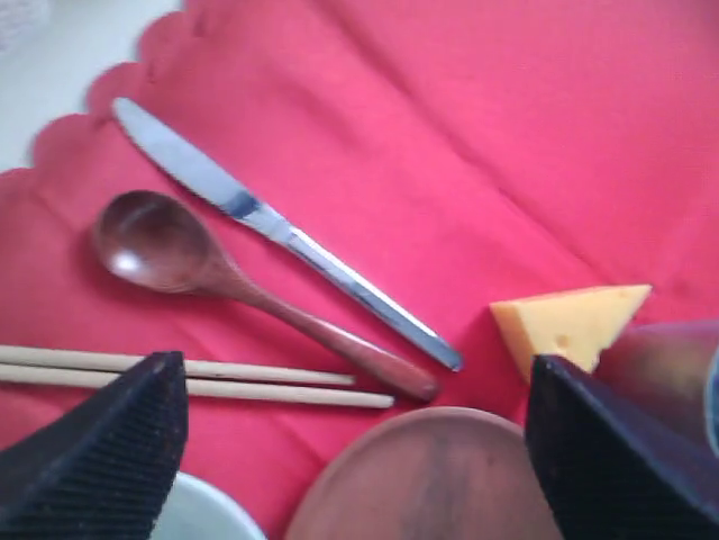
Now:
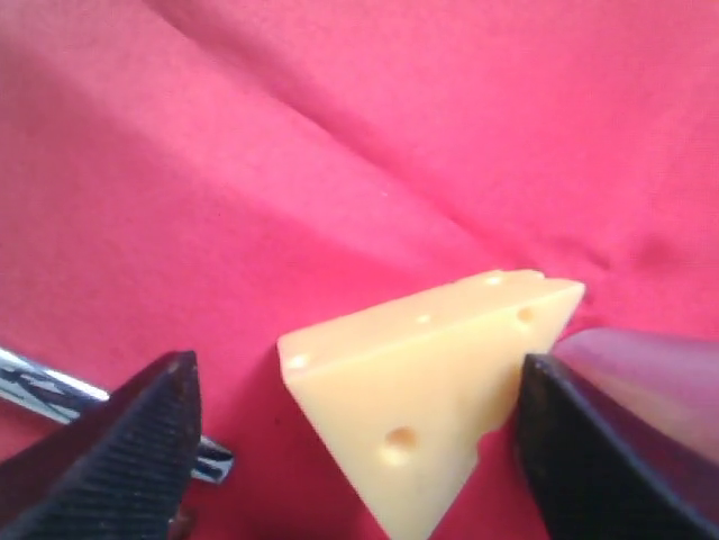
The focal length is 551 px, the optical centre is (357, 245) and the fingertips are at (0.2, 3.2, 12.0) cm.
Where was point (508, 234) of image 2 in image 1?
[604, 267]
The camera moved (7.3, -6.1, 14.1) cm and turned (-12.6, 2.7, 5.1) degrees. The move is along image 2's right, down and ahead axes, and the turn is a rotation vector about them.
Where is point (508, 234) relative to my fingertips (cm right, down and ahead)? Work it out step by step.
Same point in image 1: (604, 267)
Lens distortion: small
Corrected for the turn = (604, 267) rotated by (12.6, -2.7, -5.1) degrees = (573, 125)
Parallax in y = 125 - 234 = -109 px
Pixels from centre = 125 - 245 = -120 px
Depth = (focal length * move down - pixels from centre * move ahead) / parallax = (551 * (-6.1) - (-120) * 14.1) / (-109) = (-3361.1 - (-1692)) / (-109) = -1669.1 / (-109) = 15.3 cm
Right of the camera = (x - centre x) * depth / focal length = (508 - 357) * 15.3 / 551 = 4.2 cm
Down from the camera = (y - centre y) * depth / focal length = (234 - 245) * 15.3 / 551 = -0.3 cm
From the fingertips = (right, down, depth) - fingertips = (4.2, -0.3, 15.3) - (0.2, 3.2, 12.0) = (4.0, -3.5, 3.3) cm
Between the fingers? no
